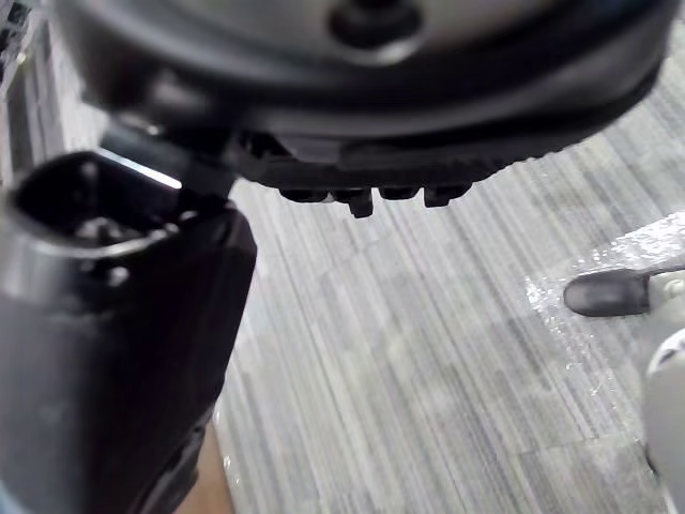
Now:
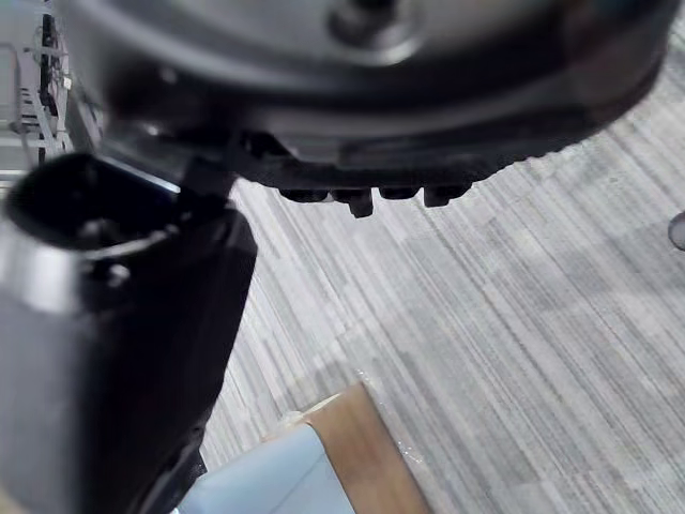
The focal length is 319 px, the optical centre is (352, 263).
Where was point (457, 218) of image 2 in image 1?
[309, 257]
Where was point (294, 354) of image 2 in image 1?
hidden
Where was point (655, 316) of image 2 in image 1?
[417, 355]
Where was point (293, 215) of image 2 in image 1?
hidden
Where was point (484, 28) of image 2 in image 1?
on the gripper
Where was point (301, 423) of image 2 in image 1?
hidden
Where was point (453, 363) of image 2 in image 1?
[289, 379]
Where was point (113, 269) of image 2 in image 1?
on the gripper
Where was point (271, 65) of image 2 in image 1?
on the gripper
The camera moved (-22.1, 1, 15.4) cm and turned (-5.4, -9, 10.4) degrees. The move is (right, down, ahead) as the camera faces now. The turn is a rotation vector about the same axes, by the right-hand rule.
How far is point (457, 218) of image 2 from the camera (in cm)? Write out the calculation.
In image 1: (309, 257)
Lens distortion: small
With the camera's turn undone = (309, 257) rotated by (5.4, 9, -10.4) degrees = (356, 230)
Parallax in x = 356 - 457 = -101 px
Pixels from centre = 356 - 352 = 4 px
Depth = (focal length * move right - pixels from centre * move ahead) / parallax = (319 * (-22.1) - 4 * 15.4) / (-101) = (-7049.9 - 61.6) / (-101) = -7111.5 / (-101) = 70.4 cm
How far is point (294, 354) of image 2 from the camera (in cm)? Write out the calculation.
In image 1: hidden, so can't triangulate
Estimated depth: about 116.3 cm
